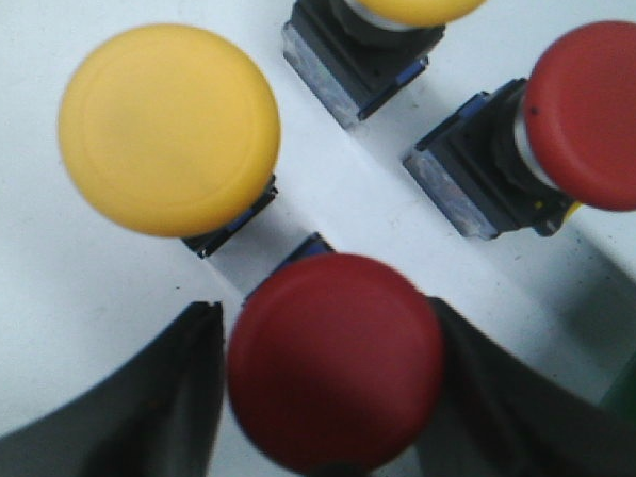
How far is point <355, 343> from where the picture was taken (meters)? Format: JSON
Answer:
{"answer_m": 0.094}
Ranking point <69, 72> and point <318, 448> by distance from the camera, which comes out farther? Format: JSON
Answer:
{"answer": "point <69, 72>"}
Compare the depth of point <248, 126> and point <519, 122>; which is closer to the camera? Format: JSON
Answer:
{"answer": "point <248, 126>"}
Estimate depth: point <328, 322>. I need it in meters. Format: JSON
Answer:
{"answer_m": 0.094}
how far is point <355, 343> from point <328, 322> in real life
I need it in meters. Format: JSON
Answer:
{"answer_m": 0.006}
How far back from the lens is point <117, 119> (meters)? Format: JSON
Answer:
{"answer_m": 0.088}
